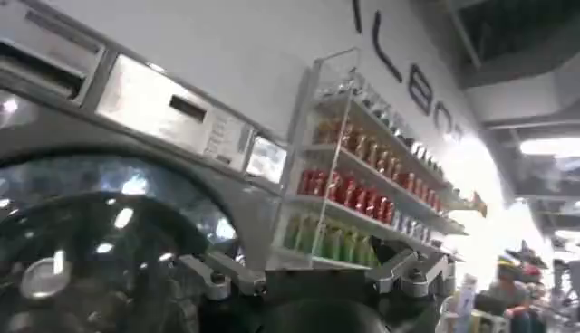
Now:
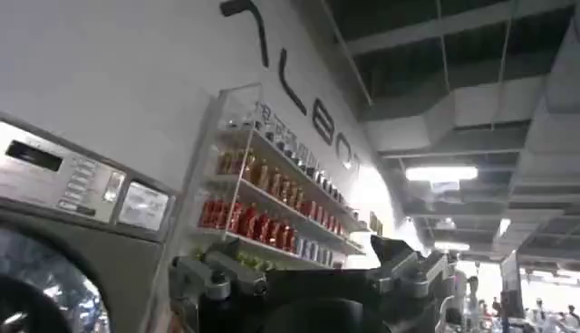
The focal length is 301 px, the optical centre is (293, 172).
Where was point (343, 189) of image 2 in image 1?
[443, 163]
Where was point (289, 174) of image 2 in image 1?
[387, 144]
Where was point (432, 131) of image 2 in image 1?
[563, 94]
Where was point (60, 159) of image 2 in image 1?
[204, 112]
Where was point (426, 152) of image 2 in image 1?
[552, 120]
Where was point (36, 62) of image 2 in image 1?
[165, 46]
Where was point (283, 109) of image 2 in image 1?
[377, 78]
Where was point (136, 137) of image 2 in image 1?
[242, 110]
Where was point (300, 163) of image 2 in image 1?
[398, 133]
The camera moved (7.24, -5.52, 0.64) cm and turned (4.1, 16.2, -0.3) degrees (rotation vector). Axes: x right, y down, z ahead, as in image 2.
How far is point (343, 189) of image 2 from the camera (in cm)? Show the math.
Match in image 1: (443, 163)
Lens distortion: small
With the camera's turn undone = (443, 163) rotated by (-4.1, -16.2, 0.3) degrees = (348, 185)
Shift in x = 348 − 343 = 5 px, too small to triangulate
Depth by eye ≈ 426.5 cm
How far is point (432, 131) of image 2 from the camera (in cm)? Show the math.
Match in image 1: (563, 94)
Lens distortion: small
With the camera's turn undone = (563, 94) rotated by (-4.1, -16.2, 0.3) degrees = (436, 129)
Shift in x = 436 − 432 = 4 px, too small to triangulate
Depth by eye ≈ 477.5 cm
